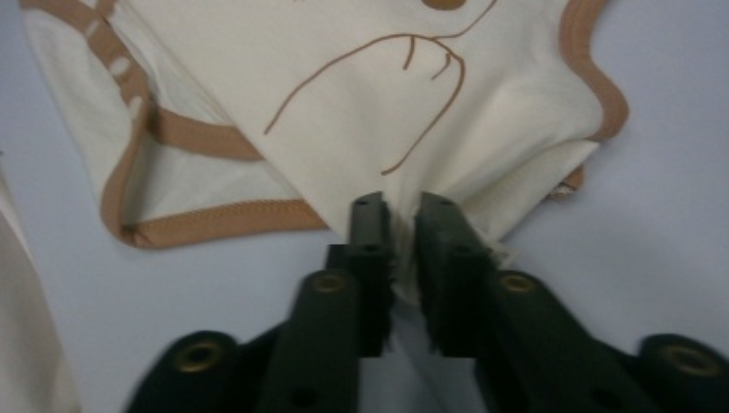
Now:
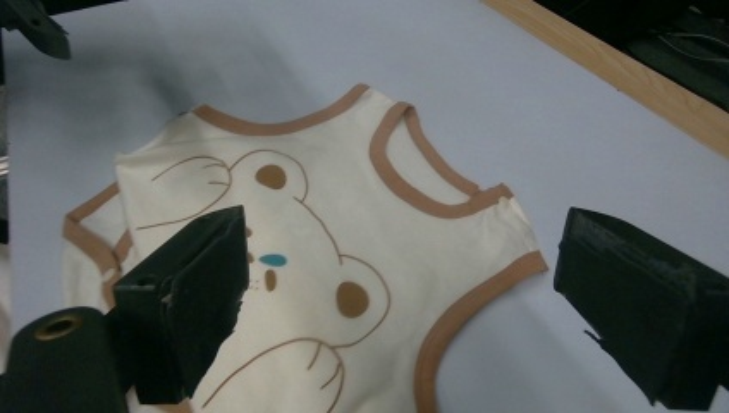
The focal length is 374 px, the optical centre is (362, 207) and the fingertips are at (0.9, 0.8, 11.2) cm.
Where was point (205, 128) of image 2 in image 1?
out of view
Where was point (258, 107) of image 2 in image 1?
out of view
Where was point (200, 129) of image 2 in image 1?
out of view
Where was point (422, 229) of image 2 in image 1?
out of view
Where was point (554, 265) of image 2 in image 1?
out of view
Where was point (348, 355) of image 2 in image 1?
[457, 43]
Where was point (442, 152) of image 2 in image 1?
out of view
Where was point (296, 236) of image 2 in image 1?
out of view
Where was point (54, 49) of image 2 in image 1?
out of view
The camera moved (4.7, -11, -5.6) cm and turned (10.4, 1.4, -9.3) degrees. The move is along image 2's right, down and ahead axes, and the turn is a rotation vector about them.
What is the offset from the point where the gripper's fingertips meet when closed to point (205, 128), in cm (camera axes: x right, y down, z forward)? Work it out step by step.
Same point in image 1: out of view, so can't triangulate
Estimated depth ≈ 29.5 cm
Right of the camera = (x - centre x) · depth / focal length = (205 - 362) · 29.5 / 374 = -12.4 cm
Down from the camera = (y - centre y) · depth / focal length = (128 - 207) · 29.5 / 374 = -6.2 cm
Offset = (right, down, depth) - fingertips = (-12.4, -6.2, 29.5) - (0.9, 0.8, 11.2) = (-13.3, -7.0, 18.3) cm
If I closed now, would that point be between the fingertips? no
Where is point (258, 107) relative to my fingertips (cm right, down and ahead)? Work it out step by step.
Same point in image 1: out of view, so can't triangulate
Estimated depth ≈ 32.9 cm
Right of the camera = (x - centre x) · depth / focal length = (258 - 362) · 32.9 / 374 = -9.1 cm
Down from the camera = (y - centre y) · depth / focal length = (107 - 207) · 32.9 / 374 = -8.8 cm
Offset = (right, down, depth) - fingertips = (-9.1, -8.8, 32.9) - (0.9, 0.8, 11.2) = (-10.0, -9.6, 21.7) cm
If I closed now, would that point be between the fingertips? no
